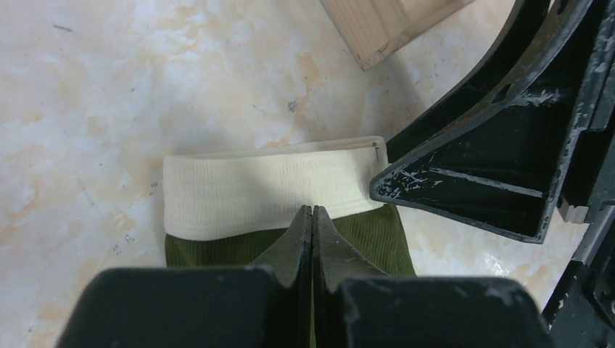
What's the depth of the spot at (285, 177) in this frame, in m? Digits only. 0.149
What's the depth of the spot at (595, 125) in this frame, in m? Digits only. 0.108
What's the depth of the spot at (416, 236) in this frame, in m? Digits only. 0.220
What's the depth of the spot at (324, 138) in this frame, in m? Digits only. 0.198
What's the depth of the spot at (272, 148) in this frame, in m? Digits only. 0.179
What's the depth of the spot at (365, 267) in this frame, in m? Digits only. 0.078
